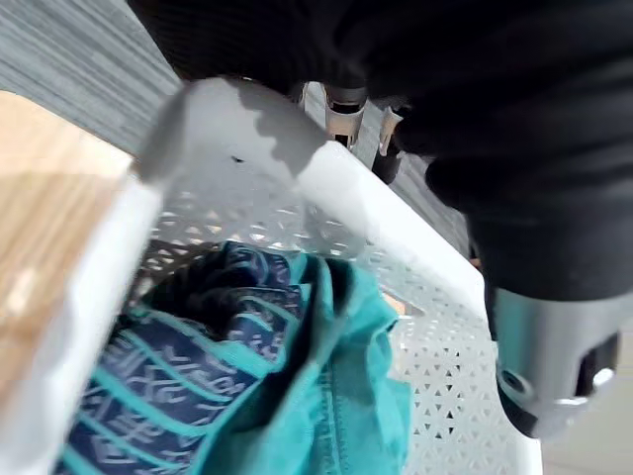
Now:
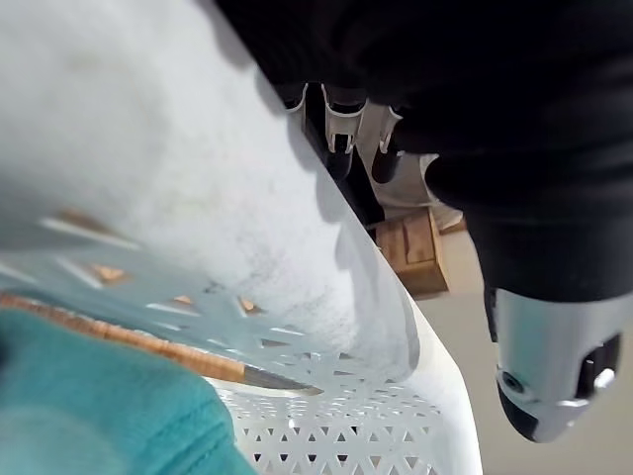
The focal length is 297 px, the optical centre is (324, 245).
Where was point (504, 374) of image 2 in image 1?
on the gripper
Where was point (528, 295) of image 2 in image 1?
on the gripper
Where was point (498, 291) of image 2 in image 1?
on the gripper
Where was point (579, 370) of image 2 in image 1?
on the gripper
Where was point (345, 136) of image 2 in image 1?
on the gripper
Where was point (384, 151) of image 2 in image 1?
on the gripper
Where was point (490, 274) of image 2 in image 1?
on the gripper
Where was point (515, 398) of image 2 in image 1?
on the gripper
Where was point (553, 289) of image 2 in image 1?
on the gripper
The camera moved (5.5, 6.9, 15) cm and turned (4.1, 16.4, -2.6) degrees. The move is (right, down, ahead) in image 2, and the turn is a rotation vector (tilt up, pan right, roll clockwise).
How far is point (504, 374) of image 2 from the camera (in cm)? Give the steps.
In image 1: it moves with the camera, so can't triangulate
Estimated depth ≈ 9.5 cm
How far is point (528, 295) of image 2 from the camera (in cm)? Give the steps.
In image 1: it moves with the camera, so can't triangulate
Estimated depth ≈ 6.8 cm
